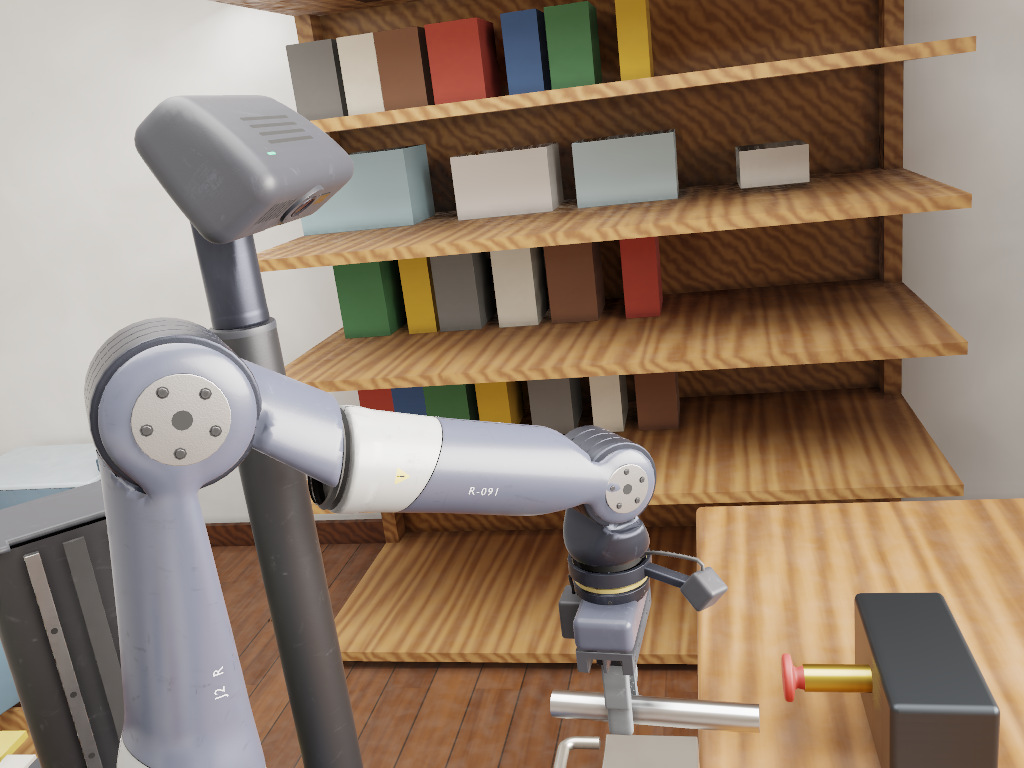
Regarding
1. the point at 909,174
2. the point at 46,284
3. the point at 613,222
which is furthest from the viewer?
the point at 46,284

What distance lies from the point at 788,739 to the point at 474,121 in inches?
87.95

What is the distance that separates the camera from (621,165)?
250.6 centimetres

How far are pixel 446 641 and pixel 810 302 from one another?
1424mm

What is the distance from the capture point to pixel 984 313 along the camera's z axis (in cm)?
278.9

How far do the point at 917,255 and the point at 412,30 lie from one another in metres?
1.651

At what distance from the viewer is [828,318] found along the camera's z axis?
7.783 feet

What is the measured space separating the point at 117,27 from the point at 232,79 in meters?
0.431

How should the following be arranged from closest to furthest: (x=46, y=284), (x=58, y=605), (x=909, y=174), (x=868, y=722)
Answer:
(x=58, y=605) < (x=868, y=722) < (x=909, y=174) < (x=46, y=284)

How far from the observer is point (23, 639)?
72.3 centimetres

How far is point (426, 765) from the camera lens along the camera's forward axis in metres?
2.207

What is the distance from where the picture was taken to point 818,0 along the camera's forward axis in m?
2.559

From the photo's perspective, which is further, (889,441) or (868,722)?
(889,441)

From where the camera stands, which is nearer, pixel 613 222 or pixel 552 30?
pixel 613 222

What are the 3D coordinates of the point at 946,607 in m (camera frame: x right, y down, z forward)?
(0.494, 0.254, 1.028)

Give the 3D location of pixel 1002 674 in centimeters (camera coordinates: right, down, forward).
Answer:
(59.1, 35.0, 108.8)

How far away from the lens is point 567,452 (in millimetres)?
683

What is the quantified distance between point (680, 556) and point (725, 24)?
7.524ft

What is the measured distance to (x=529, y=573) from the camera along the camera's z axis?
115.63 inches

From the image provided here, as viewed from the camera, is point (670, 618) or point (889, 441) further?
point (670, 618)

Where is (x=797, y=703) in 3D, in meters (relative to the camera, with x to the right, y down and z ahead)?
(0.342, 0.382, 1.082)

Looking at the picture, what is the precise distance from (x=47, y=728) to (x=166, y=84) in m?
2.759

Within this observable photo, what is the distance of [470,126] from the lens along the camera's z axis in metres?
2.847
